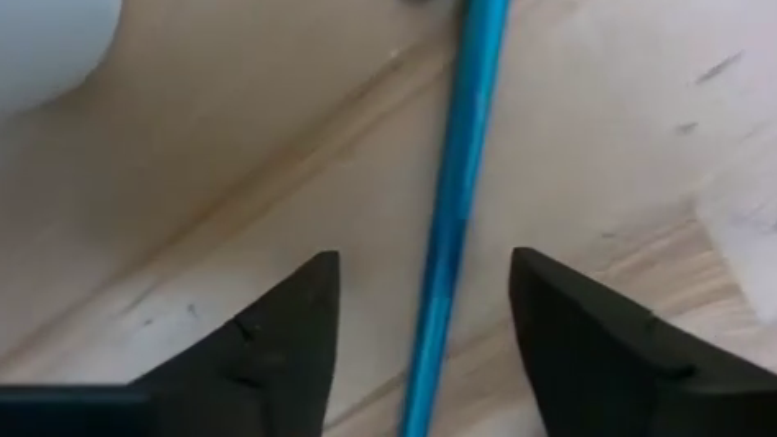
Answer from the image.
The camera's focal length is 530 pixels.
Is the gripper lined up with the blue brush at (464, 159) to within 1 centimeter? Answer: nope
